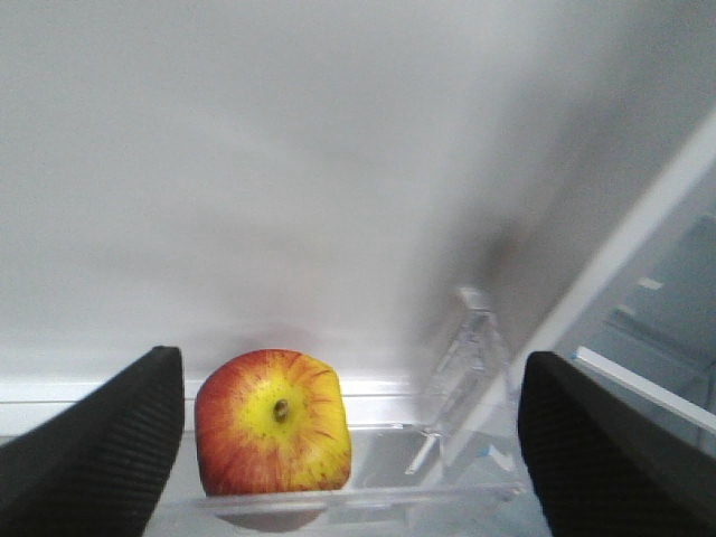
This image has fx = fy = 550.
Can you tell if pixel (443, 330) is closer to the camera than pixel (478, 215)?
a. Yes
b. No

b

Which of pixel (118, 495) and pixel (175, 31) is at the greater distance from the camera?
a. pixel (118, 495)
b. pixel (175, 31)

b

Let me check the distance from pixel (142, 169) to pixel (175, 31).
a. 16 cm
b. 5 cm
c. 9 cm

b

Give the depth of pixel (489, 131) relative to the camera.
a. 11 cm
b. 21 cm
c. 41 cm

b

